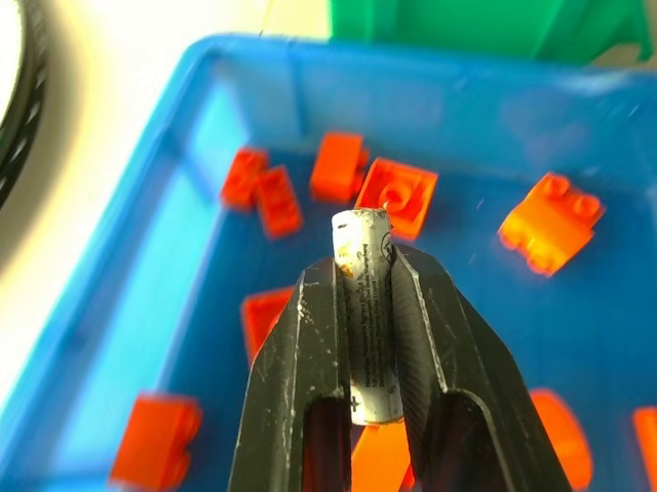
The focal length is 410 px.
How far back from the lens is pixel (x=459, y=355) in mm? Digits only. 61
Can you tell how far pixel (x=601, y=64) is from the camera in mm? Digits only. 197
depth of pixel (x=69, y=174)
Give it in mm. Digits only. 216
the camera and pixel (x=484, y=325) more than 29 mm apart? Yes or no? yes
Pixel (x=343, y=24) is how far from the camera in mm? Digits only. 177
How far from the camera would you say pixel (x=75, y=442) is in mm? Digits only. 127
